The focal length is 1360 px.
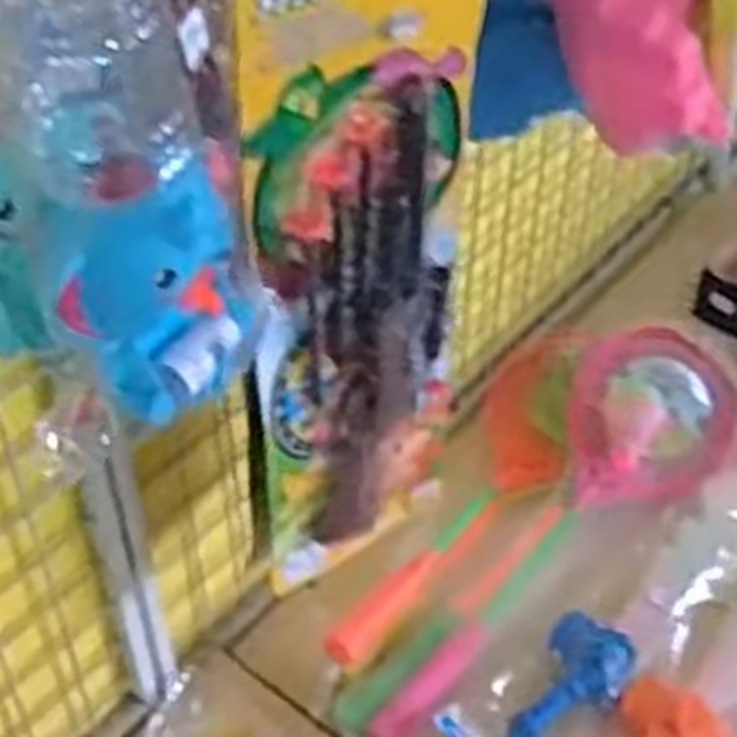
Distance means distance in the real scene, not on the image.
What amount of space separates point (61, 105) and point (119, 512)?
0.442 m

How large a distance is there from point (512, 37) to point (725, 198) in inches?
27.98

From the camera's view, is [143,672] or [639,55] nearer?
[639,55]

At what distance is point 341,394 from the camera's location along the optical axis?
0.858 metres

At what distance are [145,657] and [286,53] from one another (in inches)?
21.65

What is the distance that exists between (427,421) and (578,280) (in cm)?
52.1

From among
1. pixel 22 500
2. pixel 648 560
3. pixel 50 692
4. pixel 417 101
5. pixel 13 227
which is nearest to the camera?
pixel 13 227

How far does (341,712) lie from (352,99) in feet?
1.780

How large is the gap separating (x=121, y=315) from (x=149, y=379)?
5.3 cm

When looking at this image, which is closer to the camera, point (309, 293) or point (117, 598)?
point (309, 293)

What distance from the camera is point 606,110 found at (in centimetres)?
86.3

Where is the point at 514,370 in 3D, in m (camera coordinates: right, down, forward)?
(0.143, 0.002, 1.328)

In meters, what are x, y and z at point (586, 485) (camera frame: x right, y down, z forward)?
(0.197, 0.106, 1.223)

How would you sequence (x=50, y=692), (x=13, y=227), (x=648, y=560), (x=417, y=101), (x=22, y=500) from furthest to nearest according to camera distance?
(x=648, y=560) → (x=50, y=692) → (x=22, y=500) → (x=417, y=101) → (x=13, y=227)

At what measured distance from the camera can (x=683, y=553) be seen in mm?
1186

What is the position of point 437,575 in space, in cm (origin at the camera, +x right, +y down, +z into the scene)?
(5.9, 17.5, 114.5)

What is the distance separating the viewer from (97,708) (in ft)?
3.402

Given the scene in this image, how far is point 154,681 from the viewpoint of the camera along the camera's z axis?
42.01 inches

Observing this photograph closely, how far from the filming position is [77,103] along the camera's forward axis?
54.9 cm

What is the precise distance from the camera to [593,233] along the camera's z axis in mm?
1390

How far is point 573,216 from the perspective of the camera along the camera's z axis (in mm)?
1334

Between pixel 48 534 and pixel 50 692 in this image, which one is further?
pixel 50 692

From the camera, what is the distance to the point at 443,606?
3.702ft
